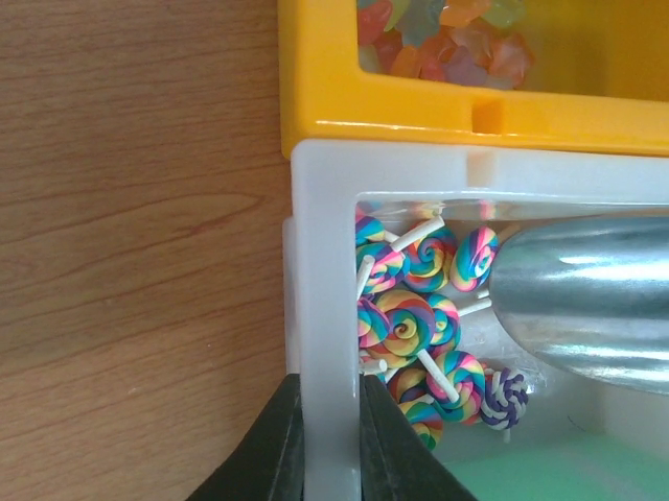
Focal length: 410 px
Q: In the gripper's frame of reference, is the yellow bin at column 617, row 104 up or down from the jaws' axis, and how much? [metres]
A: up by 0.06 metres
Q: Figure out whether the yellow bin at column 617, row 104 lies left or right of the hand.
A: right
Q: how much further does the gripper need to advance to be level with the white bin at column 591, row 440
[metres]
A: about 0.05 metres
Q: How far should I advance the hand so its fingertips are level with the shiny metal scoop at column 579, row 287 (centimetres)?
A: about 4 centimetres
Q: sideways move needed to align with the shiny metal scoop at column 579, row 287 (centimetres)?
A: right by 8 centimetres
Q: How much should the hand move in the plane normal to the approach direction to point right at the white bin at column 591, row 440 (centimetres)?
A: right by 11 centimetres / down by 8 centimetres
